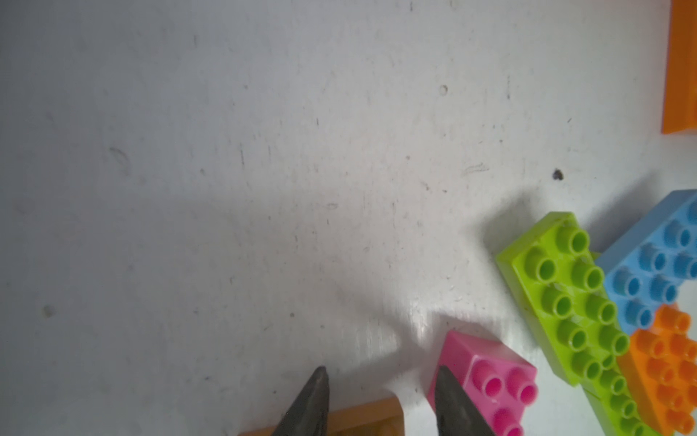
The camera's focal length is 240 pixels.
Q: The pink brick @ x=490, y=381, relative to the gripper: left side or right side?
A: right
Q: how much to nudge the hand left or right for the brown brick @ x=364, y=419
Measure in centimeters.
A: left by 0.1
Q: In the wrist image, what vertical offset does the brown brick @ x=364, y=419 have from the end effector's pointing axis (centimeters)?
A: down by 1.4
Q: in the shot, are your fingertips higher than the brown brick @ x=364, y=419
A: yes
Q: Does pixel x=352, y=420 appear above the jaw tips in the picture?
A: no
